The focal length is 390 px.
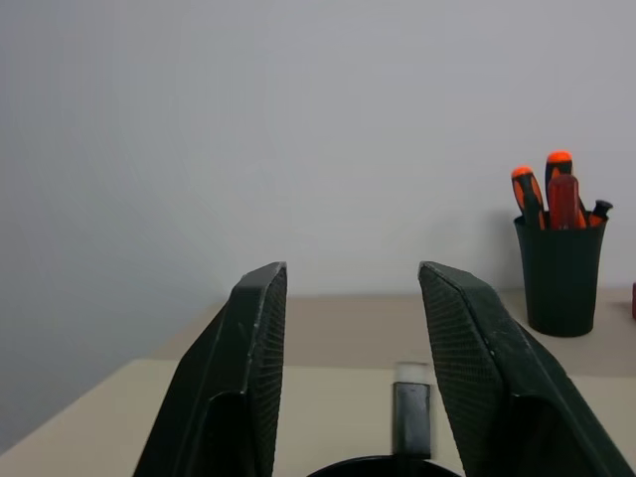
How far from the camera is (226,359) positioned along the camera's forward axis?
0.064 m

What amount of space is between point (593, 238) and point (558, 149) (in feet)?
0.456

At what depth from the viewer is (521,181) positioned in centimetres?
42.3

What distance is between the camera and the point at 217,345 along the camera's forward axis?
67 millimetres

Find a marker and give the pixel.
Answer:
[412, 411]

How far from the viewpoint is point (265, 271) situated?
9.2 cm

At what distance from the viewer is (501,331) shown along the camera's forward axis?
2.61 inches

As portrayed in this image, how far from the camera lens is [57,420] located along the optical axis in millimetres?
372

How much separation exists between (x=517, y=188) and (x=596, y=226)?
8.6 centimetres

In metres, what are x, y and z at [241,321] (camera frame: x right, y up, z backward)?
(-0.014, -0.014, -0.070)

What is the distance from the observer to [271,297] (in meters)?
0.081

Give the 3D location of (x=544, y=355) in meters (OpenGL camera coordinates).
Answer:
(0.036, -0.018, -0.063)

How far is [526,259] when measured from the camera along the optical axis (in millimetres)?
411
